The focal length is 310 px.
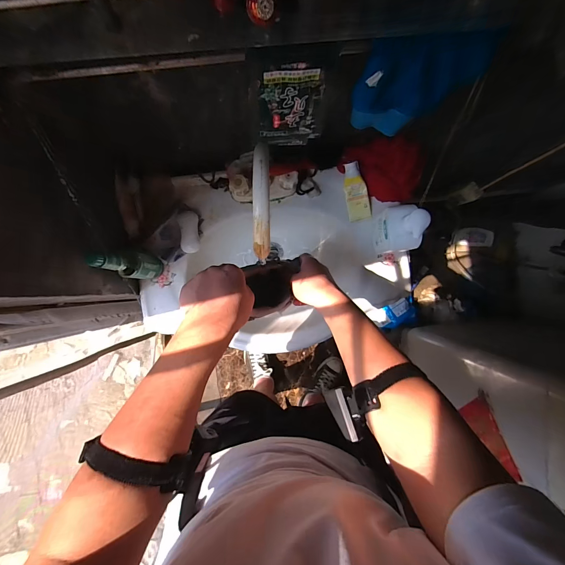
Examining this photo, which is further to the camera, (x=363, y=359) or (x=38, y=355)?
(x=38, y=355)

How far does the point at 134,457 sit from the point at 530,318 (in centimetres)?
124.1

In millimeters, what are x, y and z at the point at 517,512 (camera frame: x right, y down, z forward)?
(179, 175, 234)

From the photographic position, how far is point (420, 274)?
1321 mm

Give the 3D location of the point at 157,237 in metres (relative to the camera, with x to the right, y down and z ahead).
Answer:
(-0.257, -0.093, 0.634)

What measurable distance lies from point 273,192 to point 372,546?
0.57 m

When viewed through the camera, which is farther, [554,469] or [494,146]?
[494,146]

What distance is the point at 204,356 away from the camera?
0.35 metres

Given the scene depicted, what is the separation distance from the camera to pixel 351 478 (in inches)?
18.04

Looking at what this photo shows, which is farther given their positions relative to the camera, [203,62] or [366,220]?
[366,220]

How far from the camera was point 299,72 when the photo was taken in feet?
0.97

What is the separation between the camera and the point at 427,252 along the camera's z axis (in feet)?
4.49

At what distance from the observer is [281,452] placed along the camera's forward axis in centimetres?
47.3

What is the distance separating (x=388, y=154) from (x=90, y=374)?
1.53 meters

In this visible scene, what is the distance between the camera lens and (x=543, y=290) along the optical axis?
0.97 metres

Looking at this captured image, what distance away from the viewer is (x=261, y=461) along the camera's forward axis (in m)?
0.45

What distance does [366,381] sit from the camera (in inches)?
14.95

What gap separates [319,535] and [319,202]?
0.59m

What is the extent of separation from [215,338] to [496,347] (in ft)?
3.99

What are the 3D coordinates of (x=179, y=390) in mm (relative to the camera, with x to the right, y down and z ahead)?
(-109, 114, 326)

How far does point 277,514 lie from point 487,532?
0.592ft

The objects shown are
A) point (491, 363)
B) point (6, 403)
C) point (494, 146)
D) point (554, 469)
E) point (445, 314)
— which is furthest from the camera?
point (6, 403)

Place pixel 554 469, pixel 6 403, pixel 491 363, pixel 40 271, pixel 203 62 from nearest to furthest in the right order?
pixel 203 62 → pixel 40 271 → pixel 554 469 → pixel 491 363 → pixel 6 403
